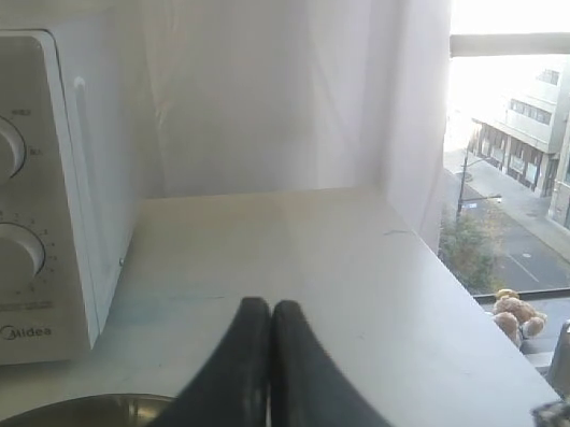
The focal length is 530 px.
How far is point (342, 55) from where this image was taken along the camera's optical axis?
784mm

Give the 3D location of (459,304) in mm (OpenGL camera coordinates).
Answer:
(173, -91, -537)

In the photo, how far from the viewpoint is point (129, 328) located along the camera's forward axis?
502 mm

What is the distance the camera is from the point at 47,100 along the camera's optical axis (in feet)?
1.121

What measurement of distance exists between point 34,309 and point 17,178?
10.2cm

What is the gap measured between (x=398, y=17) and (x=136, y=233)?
48.5cm

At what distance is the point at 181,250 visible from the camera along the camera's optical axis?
25.75 inches

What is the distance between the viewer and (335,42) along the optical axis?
774 millimetres

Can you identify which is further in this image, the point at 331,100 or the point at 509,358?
the point at 331,100

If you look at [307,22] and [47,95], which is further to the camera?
[307,22]

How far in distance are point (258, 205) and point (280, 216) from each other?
0.053 meters

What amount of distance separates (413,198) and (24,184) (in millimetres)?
657

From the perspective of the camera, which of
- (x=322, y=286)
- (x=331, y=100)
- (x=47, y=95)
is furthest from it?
(x=331, y=100)

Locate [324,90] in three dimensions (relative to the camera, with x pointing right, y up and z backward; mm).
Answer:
(60, 187, -803)

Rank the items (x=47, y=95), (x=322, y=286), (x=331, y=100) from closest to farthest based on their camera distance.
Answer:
1. (x=47, y=95)
2. (x=322, y=286)
3. (x=331, y=100)

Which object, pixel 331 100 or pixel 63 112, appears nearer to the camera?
pixel 63 112

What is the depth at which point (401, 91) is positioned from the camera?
2.652 feet

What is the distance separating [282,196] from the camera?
82.4 centimetres

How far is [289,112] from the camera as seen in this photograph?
0.809 m

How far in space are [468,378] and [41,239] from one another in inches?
13.60

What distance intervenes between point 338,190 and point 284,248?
22.3 cm

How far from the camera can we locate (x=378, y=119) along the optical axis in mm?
840

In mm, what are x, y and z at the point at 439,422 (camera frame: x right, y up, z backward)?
(112, -151, -395)
